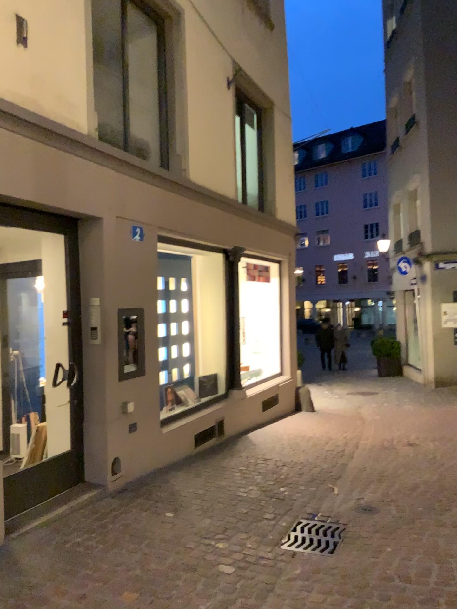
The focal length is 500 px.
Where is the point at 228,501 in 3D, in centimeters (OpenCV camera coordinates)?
(1, 170, 418)

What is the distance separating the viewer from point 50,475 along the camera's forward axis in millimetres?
4035

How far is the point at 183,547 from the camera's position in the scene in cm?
327

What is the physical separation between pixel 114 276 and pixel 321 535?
274cm

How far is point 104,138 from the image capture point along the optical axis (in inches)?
171

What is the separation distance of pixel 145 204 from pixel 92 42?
1.44 metres

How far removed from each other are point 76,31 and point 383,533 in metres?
4.53

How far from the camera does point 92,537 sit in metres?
3.40

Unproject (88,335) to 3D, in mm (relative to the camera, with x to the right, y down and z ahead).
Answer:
(-1209, 326, 4359)

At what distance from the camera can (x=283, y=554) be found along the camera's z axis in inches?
126

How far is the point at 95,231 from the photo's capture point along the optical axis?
4336mm

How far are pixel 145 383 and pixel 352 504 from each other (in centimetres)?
215

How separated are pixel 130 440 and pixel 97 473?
0.46m

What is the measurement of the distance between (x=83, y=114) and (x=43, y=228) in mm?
1011

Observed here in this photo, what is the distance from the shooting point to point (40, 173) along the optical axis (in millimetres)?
3705

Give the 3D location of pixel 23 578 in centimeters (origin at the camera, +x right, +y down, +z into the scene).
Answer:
(-112, 154, 276)

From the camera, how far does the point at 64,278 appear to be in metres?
4.63

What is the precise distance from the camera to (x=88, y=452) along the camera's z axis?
14.4 ft
